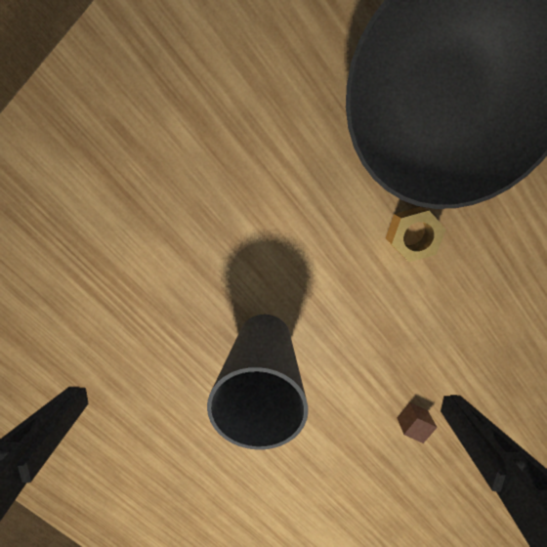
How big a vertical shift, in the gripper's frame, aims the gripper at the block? Down: 0.184 metres.
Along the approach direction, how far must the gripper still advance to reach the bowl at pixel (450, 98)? 0.210 metres.
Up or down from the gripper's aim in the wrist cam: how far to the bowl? Up: 0.108 metres.
